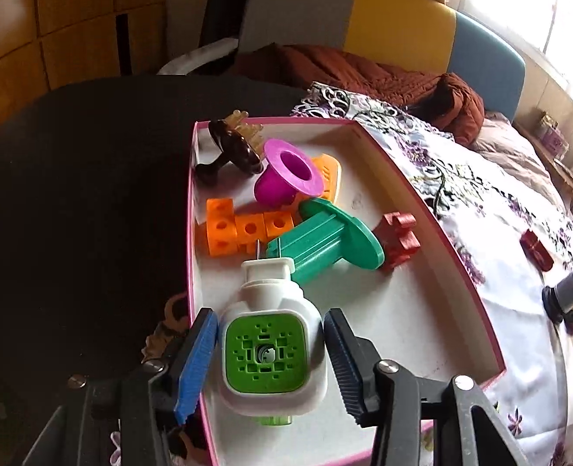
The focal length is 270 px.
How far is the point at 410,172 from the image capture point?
1.035ft

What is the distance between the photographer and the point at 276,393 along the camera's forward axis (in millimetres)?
91

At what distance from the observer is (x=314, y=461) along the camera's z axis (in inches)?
4.26

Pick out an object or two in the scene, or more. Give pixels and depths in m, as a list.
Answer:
- green spool (327,238): 0.169 m
- pink-rimmed white box (428,216): 0.212 m
- magenta funnel (289,173): 0.189 m
- brown clip (233,146): 0.206 m

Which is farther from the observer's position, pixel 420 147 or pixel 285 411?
pixel 420 147

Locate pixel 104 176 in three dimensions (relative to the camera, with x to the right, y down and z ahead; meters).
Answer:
(-0.191, -0.061, 0.233)

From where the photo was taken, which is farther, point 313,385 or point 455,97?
point 455,97

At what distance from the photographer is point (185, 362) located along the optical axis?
75 millimetres

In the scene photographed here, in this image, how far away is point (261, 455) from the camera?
0.108 m

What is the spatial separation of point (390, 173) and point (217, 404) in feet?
0.822

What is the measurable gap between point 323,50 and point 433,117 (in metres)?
0.387

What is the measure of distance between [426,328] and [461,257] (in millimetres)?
100

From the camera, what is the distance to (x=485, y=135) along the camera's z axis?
0.591 m

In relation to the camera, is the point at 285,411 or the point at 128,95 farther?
the point at 128,95

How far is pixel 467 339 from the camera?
0.543 feet

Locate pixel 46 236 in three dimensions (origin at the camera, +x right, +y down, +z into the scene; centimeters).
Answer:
(-22.2, 0.0, 17.5)

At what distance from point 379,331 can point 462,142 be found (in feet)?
2.153

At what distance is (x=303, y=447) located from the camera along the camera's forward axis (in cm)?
11.4
